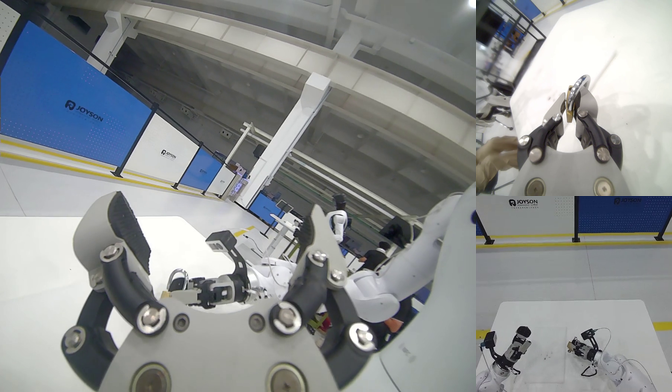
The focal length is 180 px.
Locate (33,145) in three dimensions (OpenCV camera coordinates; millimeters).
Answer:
(-1809, -504, 1540)

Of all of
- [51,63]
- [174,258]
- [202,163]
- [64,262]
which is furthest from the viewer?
[202,163]

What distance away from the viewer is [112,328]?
0.890 feet

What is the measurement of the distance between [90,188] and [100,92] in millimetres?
1006

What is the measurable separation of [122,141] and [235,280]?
2549 millimetres

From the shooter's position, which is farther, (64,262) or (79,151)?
(79,151)

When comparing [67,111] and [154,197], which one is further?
[154,197]

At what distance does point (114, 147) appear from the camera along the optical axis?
2.251 metres

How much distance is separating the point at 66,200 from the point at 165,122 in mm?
1780

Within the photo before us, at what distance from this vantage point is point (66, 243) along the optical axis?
36.1 cm

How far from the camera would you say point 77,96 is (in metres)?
1.604

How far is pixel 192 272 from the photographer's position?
0.556 m

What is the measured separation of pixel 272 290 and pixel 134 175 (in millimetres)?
2944

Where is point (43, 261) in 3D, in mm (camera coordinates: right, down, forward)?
(-328, 114, 297)

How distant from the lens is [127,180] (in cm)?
252.5

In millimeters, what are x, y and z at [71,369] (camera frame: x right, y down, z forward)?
(-196, 218, 197)

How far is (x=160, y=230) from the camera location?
656 millimetres

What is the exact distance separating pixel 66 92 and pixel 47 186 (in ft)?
2.923

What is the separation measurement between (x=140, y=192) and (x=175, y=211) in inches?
22.63

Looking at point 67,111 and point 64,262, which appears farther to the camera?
point 67,111

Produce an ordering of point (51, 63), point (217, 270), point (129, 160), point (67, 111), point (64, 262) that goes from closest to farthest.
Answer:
point (64, 262) → point (217, 270) → point (51, 63) → point (67, 111) → point (129, 160)

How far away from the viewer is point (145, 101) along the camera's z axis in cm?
222.4

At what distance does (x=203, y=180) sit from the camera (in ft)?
15.985
